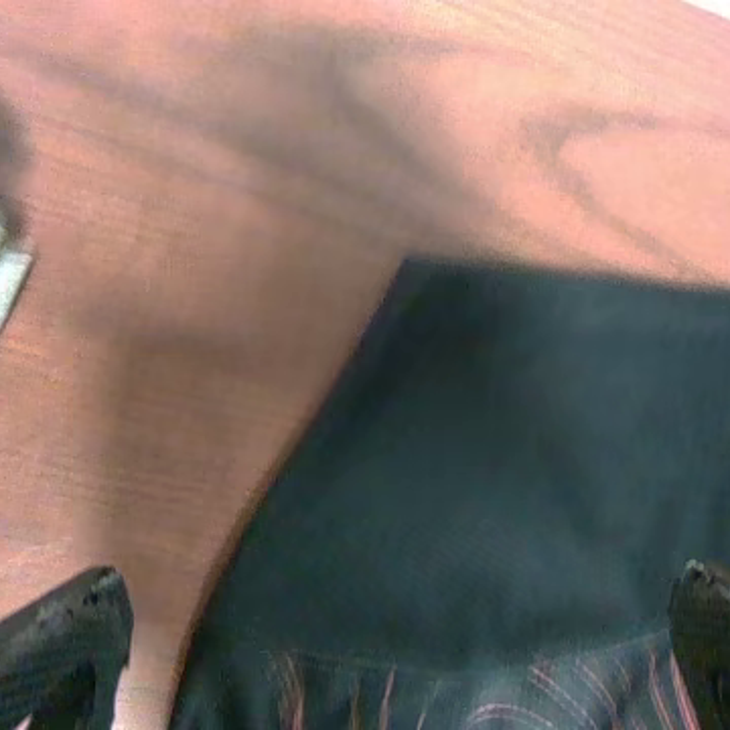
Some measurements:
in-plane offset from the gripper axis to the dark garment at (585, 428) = right 0.06 m and down 0.04 m
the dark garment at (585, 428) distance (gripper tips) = 0.14 m
